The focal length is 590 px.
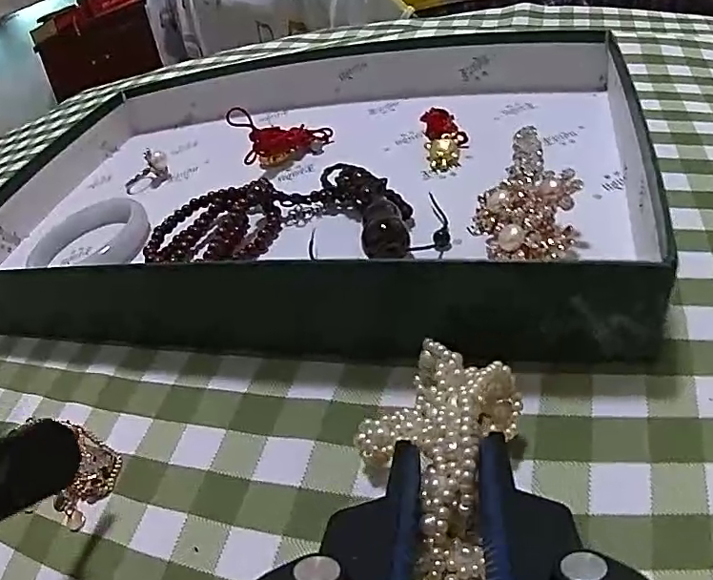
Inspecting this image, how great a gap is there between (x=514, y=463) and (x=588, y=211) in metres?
0.110

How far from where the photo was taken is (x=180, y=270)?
16.8cm

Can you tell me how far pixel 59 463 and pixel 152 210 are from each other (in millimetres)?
180

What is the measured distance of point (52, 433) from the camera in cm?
13.0

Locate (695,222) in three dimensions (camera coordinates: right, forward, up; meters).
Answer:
(0.123, 0.188, 0.026)

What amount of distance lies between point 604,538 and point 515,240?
10.1cm

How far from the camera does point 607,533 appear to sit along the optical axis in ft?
0.368

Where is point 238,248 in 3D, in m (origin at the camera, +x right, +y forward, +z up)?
(-0.048, 0.232, 0.017)

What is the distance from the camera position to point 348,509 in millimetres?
95

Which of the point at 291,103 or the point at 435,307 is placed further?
the point at 291,103

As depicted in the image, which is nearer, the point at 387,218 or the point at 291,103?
the point at 387,218

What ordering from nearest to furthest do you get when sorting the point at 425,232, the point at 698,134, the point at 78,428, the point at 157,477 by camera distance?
the point at 157,477, the point at 78,428, the point at 425,232, the point at 698,134

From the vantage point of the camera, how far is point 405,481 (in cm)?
10.3

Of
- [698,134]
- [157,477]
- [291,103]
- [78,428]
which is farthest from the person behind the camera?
[291,103]

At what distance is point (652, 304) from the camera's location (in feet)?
0.423

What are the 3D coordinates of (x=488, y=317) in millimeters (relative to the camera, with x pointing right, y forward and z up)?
(34, 147, -7)

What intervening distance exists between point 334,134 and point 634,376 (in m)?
0.214

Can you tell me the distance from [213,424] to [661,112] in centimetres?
25.8

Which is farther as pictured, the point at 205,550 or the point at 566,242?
the point at 566,242

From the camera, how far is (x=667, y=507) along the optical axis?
0.112 meters

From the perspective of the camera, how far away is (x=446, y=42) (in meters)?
0.303

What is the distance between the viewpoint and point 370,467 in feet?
0.463

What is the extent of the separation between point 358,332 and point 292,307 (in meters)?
0.020
